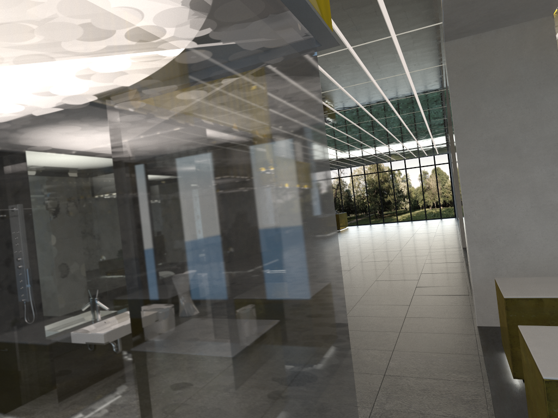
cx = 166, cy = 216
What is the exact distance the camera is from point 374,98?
15.5 meters

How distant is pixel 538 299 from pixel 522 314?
0.87ft

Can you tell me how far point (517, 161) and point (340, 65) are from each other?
4.54 metres

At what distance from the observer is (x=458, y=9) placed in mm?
7218

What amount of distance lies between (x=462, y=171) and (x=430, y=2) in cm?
309

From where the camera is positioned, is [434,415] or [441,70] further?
[441,70]

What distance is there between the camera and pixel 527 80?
320 inches

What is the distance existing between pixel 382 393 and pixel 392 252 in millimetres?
17133

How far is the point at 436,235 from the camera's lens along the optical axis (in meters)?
27.4

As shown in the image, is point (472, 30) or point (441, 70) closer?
point (472, 30)

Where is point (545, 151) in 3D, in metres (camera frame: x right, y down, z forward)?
(6.58, -1.12, 8.06)

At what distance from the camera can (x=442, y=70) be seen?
12869 mm

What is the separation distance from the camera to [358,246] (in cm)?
2563

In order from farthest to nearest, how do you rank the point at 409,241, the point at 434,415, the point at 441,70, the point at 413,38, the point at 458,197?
the point at 409,241
the point at 458,197
the point at 441,70
the point at 413,38
the point at 434,415

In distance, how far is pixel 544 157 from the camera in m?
8.07

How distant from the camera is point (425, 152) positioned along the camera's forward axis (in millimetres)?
38946

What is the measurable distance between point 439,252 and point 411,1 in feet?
47.9

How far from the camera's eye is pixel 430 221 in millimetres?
40483

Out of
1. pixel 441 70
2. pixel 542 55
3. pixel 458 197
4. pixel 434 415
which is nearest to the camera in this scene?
pixel 434 415

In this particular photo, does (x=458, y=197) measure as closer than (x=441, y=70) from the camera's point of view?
No

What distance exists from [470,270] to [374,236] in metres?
24.2

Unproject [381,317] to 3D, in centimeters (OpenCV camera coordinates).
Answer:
(464, 220, 1005)

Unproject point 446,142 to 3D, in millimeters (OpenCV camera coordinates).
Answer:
(19679, -5146, 32652)
